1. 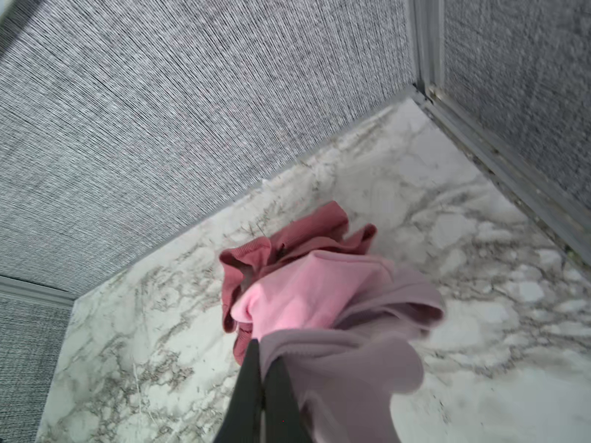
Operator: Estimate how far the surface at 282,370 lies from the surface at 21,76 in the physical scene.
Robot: 0.558 metres
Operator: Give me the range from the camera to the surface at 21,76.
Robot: 0.332 metres
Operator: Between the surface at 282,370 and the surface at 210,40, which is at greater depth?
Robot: the surface at 210,40
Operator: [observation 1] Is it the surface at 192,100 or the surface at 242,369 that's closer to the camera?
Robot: the surface at 242,369
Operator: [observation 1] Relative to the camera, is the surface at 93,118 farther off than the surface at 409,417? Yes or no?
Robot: yes
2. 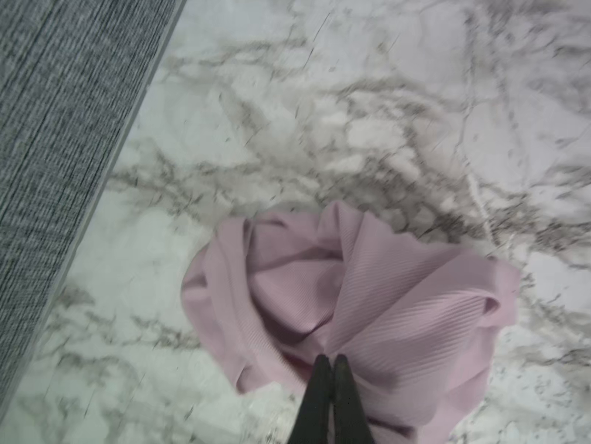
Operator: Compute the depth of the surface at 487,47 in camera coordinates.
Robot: 0.238 metres
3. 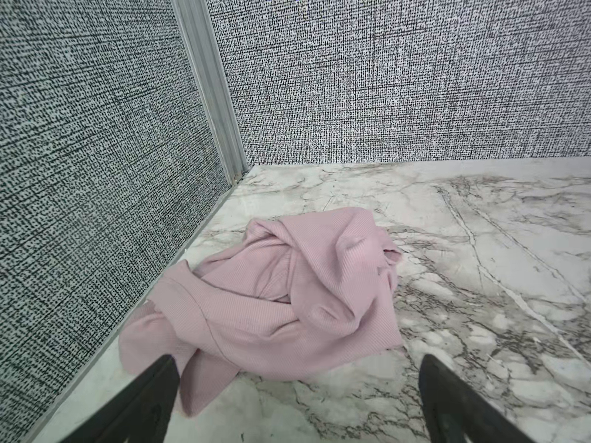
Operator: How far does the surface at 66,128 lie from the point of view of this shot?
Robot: 0.260 metres
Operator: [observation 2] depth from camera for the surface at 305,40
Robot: 0.283 metres
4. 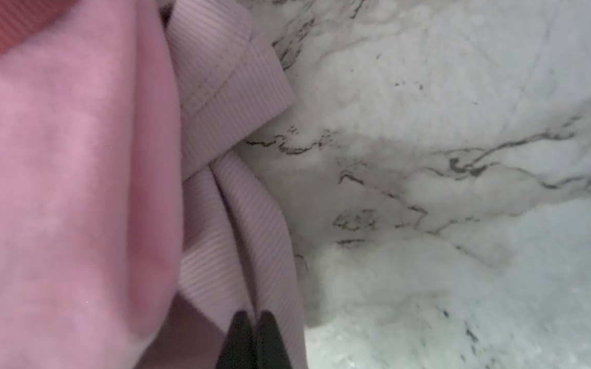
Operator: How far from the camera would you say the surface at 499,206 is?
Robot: 0.108 metres
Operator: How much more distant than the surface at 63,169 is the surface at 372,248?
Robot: 0.050 metres
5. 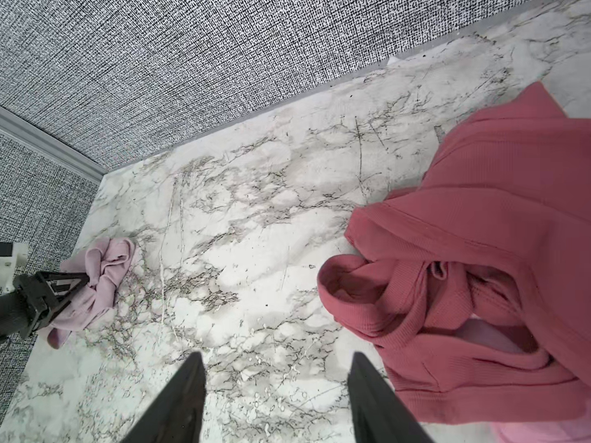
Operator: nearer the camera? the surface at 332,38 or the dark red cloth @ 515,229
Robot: the dark red cloth @ 515,229
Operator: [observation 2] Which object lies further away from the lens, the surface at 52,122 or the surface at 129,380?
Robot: the surface at 52,122
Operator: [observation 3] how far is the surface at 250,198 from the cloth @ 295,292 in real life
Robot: 0.233 metres
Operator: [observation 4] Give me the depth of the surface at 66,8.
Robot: 0.073 metres
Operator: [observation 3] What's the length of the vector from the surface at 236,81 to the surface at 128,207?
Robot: 0.298 metres
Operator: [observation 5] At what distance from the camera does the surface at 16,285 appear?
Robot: 0.399 metres
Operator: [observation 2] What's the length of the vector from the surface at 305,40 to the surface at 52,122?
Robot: 0.284 metres
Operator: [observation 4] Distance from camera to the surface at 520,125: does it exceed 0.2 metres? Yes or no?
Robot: no
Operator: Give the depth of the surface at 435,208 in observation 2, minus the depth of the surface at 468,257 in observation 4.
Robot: 0.103 metres
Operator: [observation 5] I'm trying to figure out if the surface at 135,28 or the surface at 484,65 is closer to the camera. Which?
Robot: the surface at 484,65
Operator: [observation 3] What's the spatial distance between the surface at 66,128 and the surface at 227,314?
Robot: 0.254 metres
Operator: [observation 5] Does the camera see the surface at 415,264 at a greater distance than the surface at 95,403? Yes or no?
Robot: no
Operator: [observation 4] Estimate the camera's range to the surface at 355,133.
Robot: 0.117 metres
